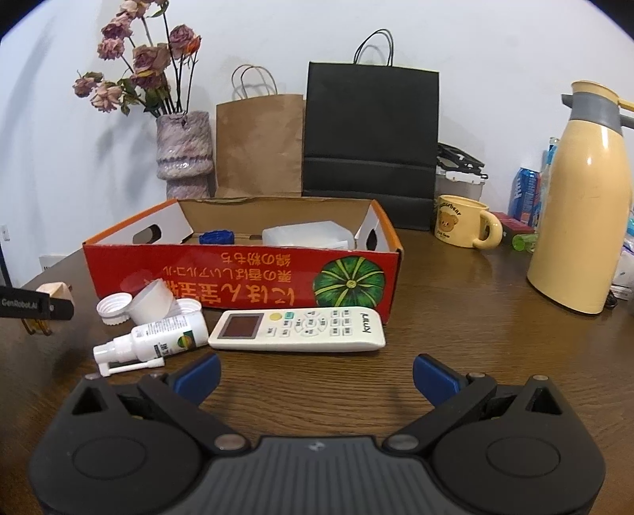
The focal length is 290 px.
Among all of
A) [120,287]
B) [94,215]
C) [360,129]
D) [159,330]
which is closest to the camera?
[159,330]

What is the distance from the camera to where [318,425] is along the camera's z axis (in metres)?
0.162

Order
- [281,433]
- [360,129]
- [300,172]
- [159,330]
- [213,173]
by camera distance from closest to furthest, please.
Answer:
[281,433] < [159,330] < [360,129] < [300,172] < [213,173]

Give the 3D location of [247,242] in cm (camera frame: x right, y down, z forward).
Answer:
(-10.9, -6.7, 44.6)

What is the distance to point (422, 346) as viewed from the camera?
0.231 m

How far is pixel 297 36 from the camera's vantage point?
479 mm

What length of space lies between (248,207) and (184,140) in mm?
255

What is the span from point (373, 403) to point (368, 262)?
0.348ft

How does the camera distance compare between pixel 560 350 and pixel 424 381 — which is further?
pixel 560 350

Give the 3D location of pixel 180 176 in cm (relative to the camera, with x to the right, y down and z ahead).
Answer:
(-28.7, -22.9, 53.9)

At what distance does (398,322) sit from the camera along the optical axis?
26.4cm

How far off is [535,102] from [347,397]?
0.787 metres

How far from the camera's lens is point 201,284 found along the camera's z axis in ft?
0.816

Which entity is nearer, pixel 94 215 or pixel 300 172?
pixel 300 172

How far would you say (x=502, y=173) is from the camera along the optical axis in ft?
1.879

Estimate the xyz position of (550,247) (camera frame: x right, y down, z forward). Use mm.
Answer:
(306, -51, 298)

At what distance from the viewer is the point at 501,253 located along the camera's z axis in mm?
456

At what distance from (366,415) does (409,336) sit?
0.096m

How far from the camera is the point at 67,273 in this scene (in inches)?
13.48

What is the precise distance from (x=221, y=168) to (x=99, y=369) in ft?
1.753

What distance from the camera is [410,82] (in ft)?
1.403

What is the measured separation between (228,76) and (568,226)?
72.0cm

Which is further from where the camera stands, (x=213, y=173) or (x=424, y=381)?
(x=213, y=173)
